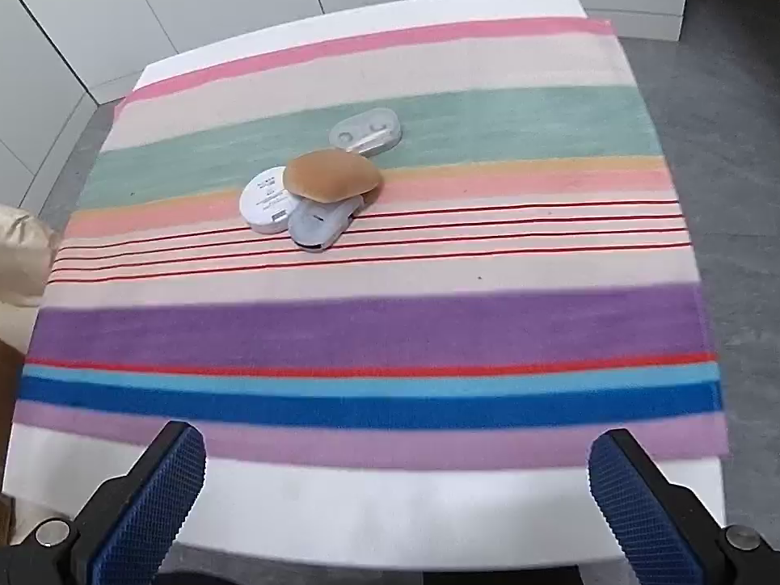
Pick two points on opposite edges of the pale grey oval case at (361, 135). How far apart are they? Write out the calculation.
Real span ≈ 5.6 cm
Endpoints: (334, 146), (399, 122)
Span in the image = √((399 − 334)² + (146 − 122)²) = 69 px
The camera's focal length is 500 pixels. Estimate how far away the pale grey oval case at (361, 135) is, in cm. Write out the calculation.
Distance = focal length × real span / span in the image = 500 × 5.6 / 69 = 40.6 cm
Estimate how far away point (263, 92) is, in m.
0.461
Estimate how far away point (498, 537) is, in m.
0.242
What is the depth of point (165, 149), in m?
0.455
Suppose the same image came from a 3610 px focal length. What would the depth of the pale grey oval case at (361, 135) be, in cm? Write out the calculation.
Distance = focal length × real span / span in the image = 3610 × 5.6 / 69 = 293.0 cm
